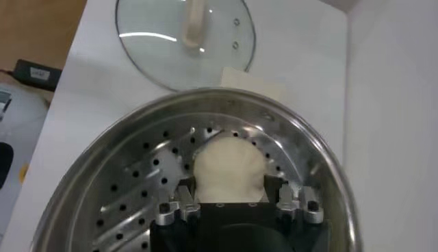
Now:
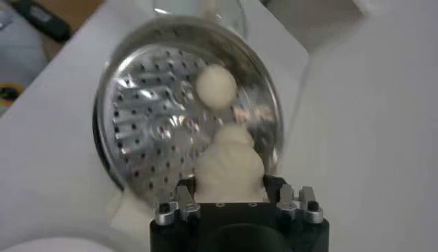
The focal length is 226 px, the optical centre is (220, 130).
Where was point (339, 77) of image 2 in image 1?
[409, 42]
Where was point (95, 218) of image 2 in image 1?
out of view
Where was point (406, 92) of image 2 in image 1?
out of view
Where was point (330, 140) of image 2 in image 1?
[421, 151]
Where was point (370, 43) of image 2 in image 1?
out of view
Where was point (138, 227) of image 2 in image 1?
out of view
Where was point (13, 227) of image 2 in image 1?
out of view
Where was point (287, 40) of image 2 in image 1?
[312, 10]
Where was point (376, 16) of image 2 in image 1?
out of view
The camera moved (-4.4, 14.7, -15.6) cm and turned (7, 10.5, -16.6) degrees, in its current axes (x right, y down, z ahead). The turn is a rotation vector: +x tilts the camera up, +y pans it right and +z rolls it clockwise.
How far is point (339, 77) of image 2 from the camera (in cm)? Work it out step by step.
Match in image 1: (409, 42)
Lens distortion: small
With the camera's turn undone = (409, 42) rotated by (-7, -10.5, 16.6) degrees = (355, 124)
Disparity in y = 124 − 77 = 47 px
Pixels from centre = 124 − 130 = -6 px
Depth = (focal length × move down − pixels from centre × move ahead) / disparity = (226 × 14.7 − (-6) × (-15.6)) / 47 = (3322.2 − 93.6) / 47 = 3228.6 / 47 = 68.7 cm
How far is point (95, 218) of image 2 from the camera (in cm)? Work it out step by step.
Match in image 1: out of view, so can't triangulate
Depth ≈ 42.0 cm
